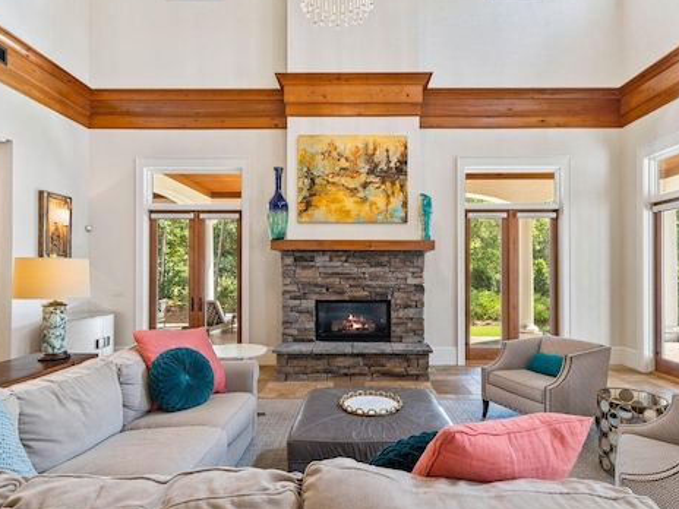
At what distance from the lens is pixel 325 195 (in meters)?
5.99

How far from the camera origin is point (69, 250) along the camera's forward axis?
5.90m

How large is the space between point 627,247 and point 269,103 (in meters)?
5.20

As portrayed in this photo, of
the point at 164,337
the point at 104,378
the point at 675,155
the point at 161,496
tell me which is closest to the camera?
the point at 161,496

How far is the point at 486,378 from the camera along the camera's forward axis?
3.98 meters

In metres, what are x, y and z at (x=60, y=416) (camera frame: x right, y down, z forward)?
(-1.30, 0.76, 2.15)

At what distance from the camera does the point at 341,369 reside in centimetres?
559

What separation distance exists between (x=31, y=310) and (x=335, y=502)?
5390mm

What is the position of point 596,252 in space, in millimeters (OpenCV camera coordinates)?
(3520, -23, 6104)

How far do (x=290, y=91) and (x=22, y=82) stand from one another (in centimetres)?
293

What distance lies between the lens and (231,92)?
20.6ft

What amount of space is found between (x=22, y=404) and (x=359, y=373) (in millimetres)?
3986

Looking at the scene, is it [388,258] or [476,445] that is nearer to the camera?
[476,445]

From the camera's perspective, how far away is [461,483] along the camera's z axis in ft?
3.39

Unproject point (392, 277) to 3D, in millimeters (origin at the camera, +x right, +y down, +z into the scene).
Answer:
(713, 307, 5969)

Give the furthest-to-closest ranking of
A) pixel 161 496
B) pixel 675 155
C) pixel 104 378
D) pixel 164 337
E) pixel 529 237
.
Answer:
pixel 529 237, pixel 675 155, pixel 164 337, pixel 104 378, pixel 161 496

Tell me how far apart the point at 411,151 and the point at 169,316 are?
4051mm

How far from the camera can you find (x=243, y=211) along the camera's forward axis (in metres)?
6.27

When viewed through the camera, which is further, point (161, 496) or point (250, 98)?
point (250, 98)

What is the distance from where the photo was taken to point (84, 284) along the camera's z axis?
353 cm

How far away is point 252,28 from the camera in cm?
628

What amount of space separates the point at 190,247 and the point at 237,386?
352 cm

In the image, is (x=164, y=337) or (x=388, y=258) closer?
(x=164, y=337)
